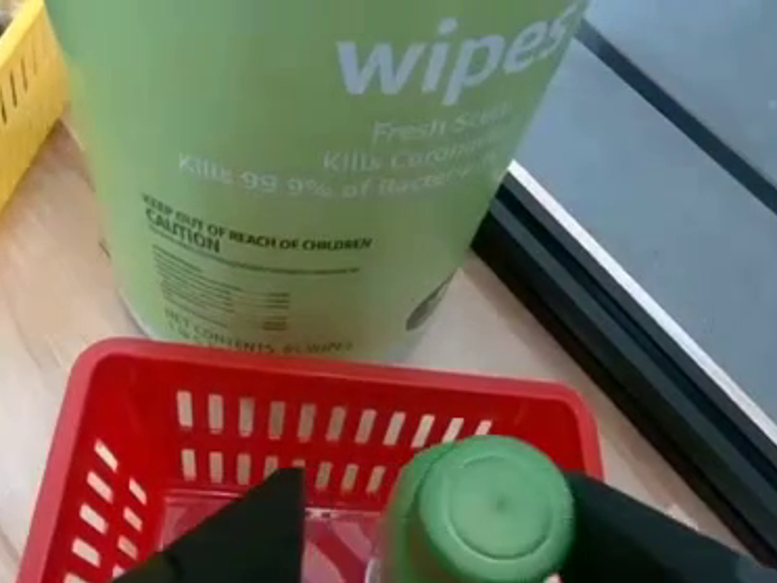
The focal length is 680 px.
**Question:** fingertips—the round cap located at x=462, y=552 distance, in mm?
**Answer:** 23 mm.

